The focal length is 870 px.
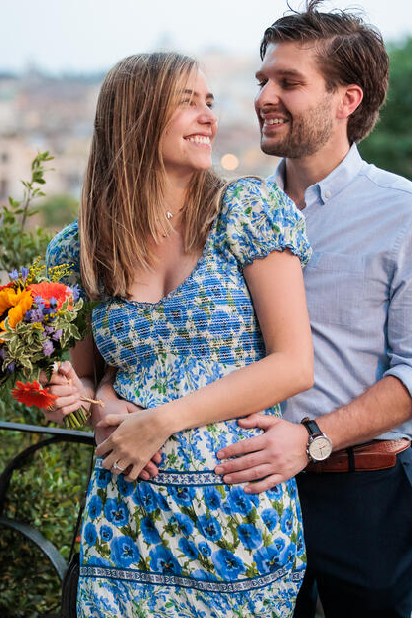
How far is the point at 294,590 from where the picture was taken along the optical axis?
1964mm

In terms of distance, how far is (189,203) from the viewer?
2.14 meters

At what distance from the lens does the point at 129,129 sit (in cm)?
208

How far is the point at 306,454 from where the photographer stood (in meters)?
2.00

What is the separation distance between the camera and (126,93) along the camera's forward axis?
2.08 metres

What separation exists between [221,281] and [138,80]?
20.1 inches

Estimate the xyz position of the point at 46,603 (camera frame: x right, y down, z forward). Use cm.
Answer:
(-54, 100, 294)

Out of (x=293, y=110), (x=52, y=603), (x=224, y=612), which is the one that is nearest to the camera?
(x=224, y=612)

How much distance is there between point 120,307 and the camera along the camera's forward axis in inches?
82.4

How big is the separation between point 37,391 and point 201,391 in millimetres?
354

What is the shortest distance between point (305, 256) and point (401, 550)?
2.45 ft

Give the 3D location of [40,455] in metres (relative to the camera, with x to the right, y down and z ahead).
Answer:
(-0.60, 0.53, 3.17)

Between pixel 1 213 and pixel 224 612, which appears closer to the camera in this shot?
pixel 224 612

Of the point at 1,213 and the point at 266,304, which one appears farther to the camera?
the point at 1,213

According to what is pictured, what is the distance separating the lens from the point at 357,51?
7.93 ft

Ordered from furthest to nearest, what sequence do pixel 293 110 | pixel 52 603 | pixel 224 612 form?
pixel 52 603 → pixel 293 110 → pixel 224 612

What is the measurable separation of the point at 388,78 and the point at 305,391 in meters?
1.02

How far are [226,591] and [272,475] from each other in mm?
273

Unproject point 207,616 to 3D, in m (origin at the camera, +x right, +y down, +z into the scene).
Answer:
(0.00, 0.68, 1.89)

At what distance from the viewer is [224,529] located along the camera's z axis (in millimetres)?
1900

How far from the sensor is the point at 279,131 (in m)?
2.39

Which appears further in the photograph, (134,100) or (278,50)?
(278,50)

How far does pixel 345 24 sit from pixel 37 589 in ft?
6.74
